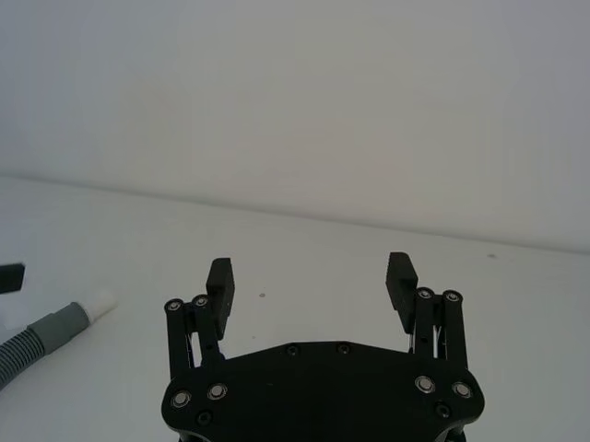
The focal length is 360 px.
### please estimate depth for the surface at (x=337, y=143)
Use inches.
Its depth is about 15.4 inches.

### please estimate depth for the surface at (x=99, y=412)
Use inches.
Its depth is about 9.0 inches.

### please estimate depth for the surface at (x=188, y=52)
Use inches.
Its depth is about 15.3 inches.

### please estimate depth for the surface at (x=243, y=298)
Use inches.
Its depth is about 12.4 inches.

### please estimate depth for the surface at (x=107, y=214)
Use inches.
Its depth is about 16.6 inches.

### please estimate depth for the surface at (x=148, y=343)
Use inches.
Its depth is about 10.8 inches.

